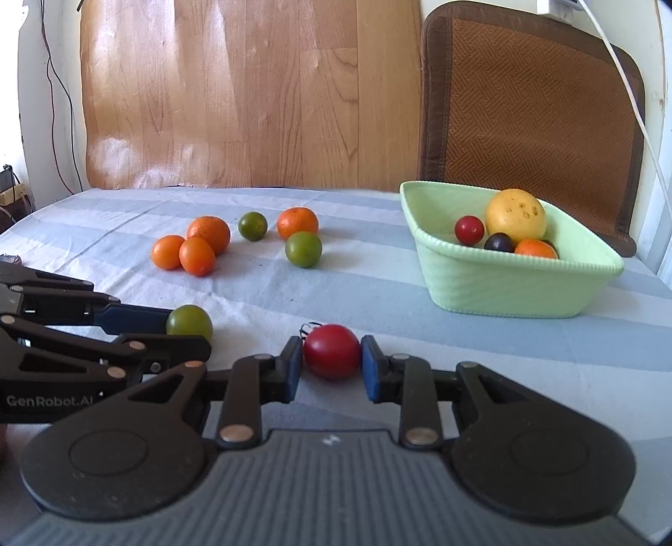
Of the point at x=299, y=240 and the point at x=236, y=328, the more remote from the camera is the point at x=299, y=240.
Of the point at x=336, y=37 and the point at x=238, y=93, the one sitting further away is the point at x=238, y=93.
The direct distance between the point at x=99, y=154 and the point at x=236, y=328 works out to 698 millimetres.
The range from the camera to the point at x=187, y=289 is 224 millimetres.
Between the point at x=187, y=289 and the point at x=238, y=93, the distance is 370 millimetres.
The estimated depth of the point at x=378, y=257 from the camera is 268 millimetres.
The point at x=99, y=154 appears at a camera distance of 569 millimetres.
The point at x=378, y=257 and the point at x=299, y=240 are 72 millimetres apart.
